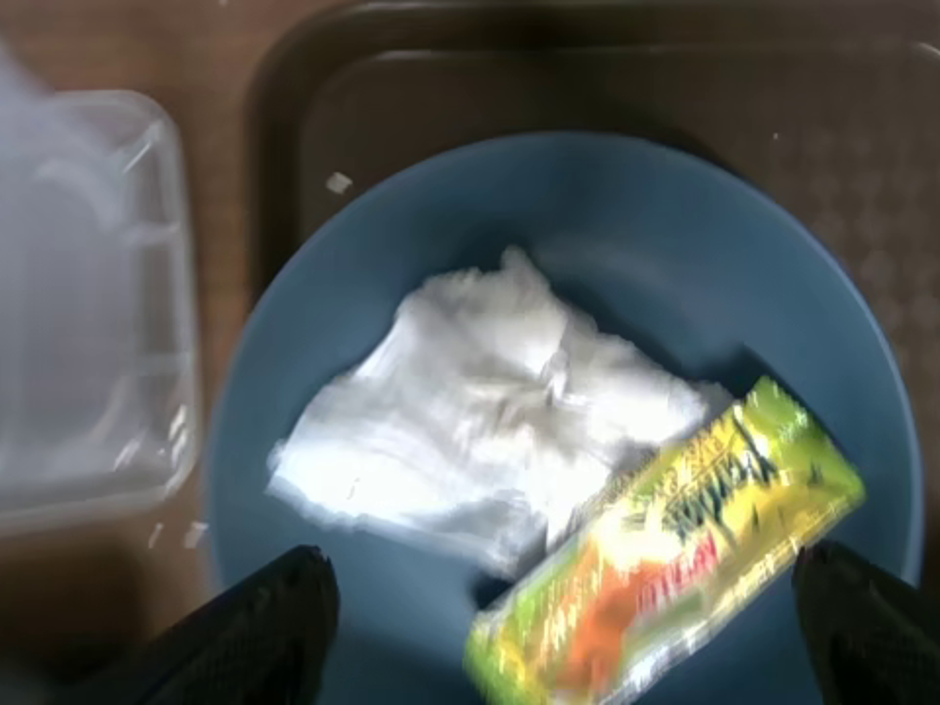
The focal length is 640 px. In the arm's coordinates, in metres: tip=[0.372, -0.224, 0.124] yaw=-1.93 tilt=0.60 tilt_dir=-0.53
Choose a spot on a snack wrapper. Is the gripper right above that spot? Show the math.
Snack wrapper: at (702, 525)
Going straight down, the gripper lands at: (516, 505)
Offset right in the image ~ 0.059 m
Offset up in the image ~ -0.006 m
Image right, in the arm's axes = (cos(yaw), sin(yaw)) = (cos(-1.93), sin(-1.93)) = (-0.352, -0.936)
Image up, in the arm's axes = (-sin(yaw), cos(yaw)) = (0.936, -0.352)
Move = offset right * image right + offset up * image up = 0.059 * (-0.352, -0.936) + (-0.006) * (0.936, -0.352) = (-0.026, -0.053) m
New position = tip + move = (0.372, -0.224) + (-0.026, -0.053) = (0.346, -0.277) m
Distance to move = sqrt((-0.026)**2 + (-0.053)**2) = 0.059 m
Lined up (within 0.02 m)? 0.059 >= 0.02, so no
